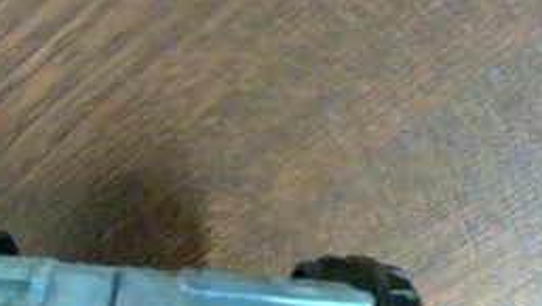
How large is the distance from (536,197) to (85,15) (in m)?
0.090

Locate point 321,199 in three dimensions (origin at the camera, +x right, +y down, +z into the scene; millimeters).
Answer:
(9, 9, 133)

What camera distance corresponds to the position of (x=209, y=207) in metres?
0.133

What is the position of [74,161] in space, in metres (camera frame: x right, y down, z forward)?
(-0.039, 0.001, 0.134)

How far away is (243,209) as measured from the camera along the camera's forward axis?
13.3 centimetres

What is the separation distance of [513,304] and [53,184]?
0.090 metres

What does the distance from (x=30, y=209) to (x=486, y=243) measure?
0.087m

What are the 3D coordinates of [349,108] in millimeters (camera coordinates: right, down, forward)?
(14, -8, 133)

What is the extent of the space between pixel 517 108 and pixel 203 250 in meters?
0.061

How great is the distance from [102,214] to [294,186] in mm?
38

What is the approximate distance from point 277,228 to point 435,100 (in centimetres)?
3.6

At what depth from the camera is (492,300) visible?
0.132 meters

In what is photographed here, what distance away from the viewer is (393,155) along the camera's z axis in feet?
0.436

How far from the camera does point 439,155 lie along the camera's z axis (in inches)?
5.22

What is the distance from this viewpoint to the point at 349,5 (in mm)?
134

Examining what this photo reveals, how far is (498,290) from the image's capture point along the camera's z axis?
13.2 centimetres

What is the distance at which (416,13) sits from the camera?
13.3cm

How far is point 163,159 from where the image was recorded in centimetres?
13.4
